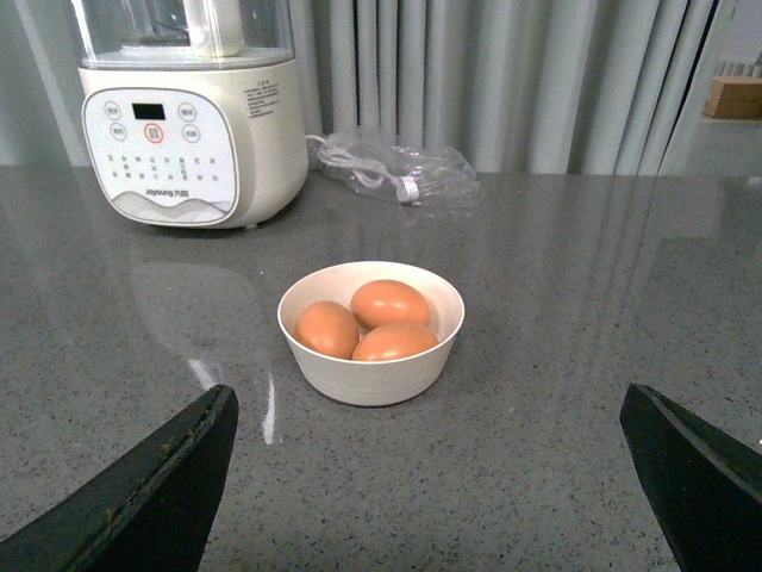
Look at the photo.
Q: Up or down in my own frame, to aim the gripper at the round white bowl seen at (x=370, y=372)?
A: down
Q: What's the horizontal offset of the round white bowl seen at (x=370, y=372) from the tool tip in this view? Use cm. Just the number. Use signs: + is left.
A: 1.5
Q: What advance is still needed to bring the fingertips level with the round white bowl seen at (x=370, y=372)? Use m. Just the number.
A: 0.128
